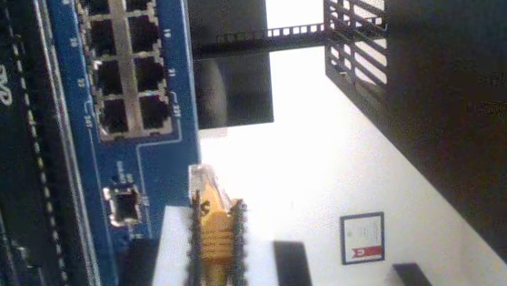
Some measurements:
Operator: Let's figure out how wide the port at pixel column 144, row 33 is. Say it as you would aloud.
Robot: One centimetre.
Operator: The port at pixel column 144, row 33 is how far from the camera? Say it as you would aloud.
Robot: Nineteen centimetres.
